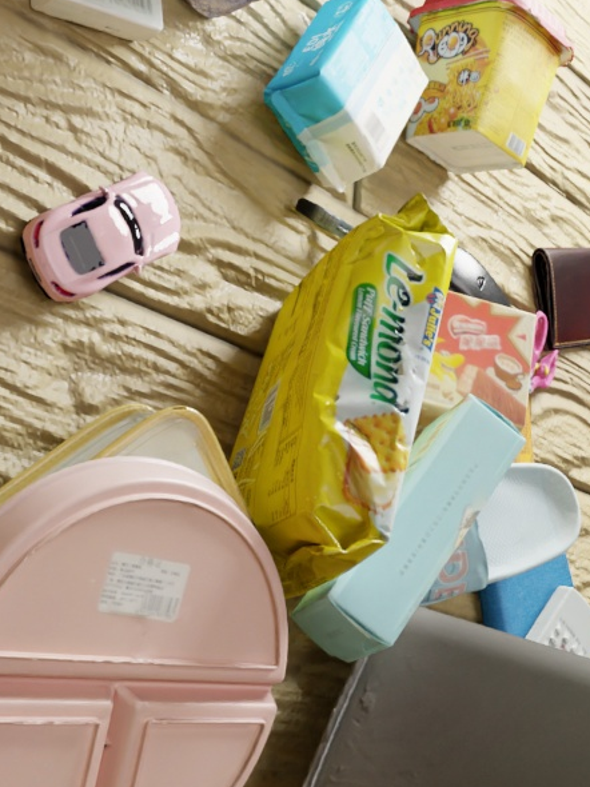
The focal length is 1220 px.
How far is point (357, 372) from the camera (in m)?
0.727
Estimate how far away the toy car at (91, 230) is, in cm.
71.9
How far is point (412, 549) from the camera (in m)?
0.748
